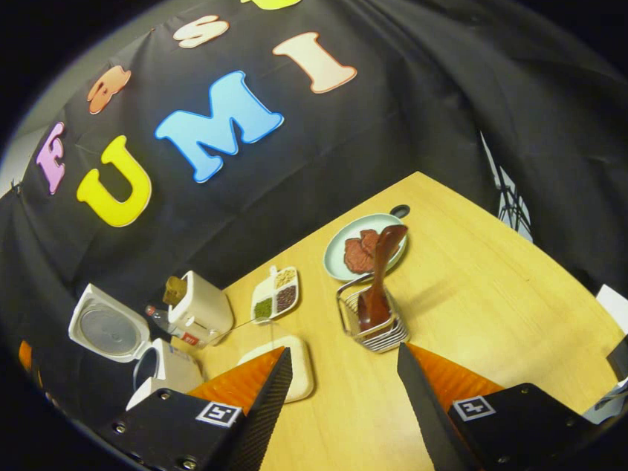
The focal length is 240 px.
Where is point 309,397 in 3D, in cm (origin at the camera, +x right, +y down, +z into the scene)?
(-1.7, 31.2, 32.0)

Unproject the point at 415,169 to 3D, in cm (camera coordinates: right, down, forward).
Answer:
(33.3, -25.8, 71.8)

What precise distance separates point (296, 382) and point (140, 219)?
0.761 meters

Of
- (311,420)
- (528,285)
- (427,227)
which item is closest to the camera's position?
(528,285)

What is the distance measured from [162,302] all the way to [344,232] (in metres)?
0.820

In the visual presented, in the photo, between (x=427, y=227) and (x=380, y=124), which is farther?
(x=380, y=124)

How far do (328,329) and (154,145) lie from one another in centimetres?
78.1

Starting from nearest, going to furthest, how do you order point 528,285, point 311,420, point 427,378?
point 427,378
point 528,285
point 311,420

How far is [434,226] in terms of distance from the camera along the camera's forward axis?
0.450m

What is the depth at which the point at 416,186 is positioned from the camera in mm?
587

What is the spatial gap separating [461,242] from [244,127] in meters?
0.676

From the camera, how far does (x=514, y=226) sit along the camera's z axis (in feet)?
2.350

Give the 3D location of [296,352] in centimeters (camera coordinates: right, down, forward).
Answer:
(-3.5, 22.8, 36.8)

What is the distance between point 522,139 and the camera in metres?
0.393

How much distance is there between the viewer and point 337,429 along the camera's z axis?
245 mm

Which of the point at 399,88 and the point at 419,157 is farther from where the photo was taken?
the point at 419,157

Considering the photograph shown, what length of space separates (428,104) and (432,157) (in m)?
0.203

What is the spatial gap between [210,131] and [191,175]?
168 millimetres

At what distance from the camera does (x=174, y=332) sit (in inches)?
20.93

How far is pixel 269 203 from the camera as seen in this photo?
2.486ft

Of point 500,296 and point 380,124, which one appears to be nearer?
point 500,296

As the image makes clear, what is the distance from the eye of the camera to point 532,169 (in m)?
0.415

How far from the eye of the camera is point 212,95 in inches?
22.19
